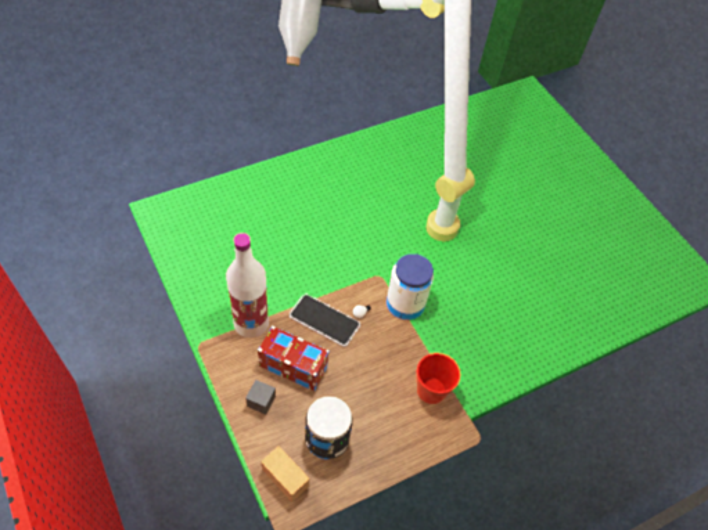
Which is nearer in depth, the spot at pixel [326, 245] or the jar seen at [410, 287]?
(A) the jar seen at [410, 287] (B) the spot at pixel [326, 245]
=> A
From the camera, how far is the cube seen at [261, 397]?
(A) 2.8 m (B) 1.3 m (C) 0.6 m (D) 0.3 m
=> B
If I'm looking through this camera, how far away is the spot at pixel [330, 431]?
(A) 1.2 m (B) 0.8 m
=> A
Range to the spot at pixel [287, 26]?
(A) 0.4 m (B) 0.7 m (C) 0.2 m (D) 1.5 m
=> D
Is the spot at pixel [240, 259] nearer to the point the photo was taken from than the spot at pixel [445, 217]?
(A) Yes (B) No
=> A
